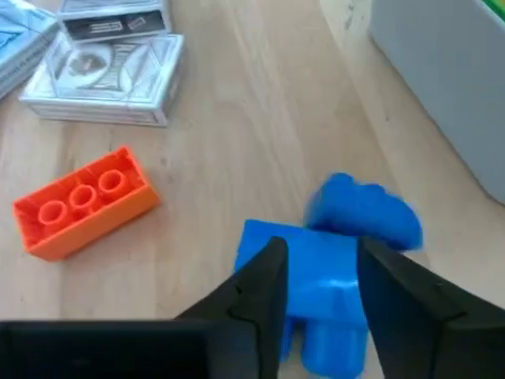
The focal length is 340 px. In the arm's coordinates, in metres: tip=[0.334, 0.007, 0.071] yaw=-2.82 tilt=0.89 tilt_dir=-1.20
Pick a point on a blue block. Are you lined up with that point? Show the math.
Blue block: pixel (312, 262)
Spot straight below the gripper: (319, 282)
Gap right in the image ≈ -0.003 m
Gap up in the image ≈ 0.008 m
Image right, in the arm's axes = (cos(yaw), sin(yaw)) = (cos(-2.82), sin(-2.82)) = (-0.949, -0.316)
Image up, in the arm's axes = (-sin(yaw), cos(yaw)) = (0.316, -0.949)
Move = gap right · image right + gap up · image up = -0.003 · (-0.949, -0.316) + 0.008 · (0.316, -0.949) = (0.005, -0.007) m
Goal = tip + move = (0.334, 0.007) + (0.005, -0.007) = (0.339, 0.000) m
Length of the move = √(0.005² + (-0.007)²) = 0.009 m
Lined up (within 0.02 m)? 0.009 < 0.02, so yes
